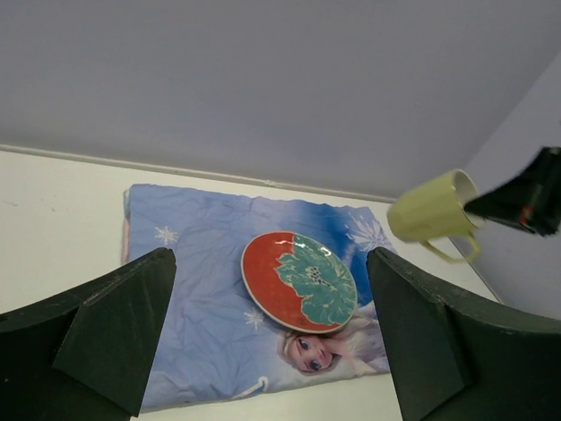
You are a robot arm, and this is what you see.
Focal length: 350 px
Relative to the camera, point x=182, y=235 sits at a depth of 60 cm.
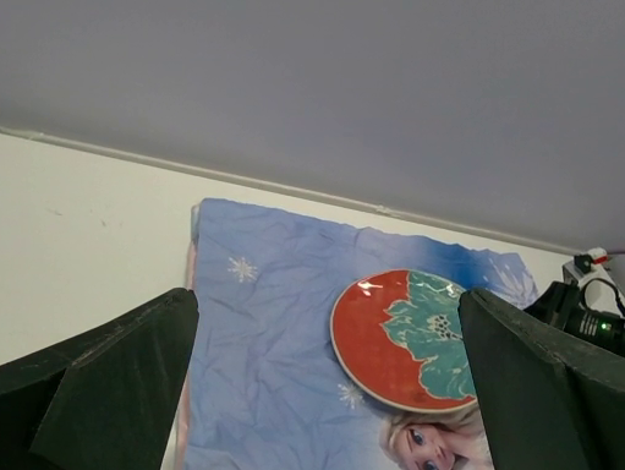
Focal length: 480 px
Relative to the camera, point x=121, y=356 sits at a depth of 10 cm.
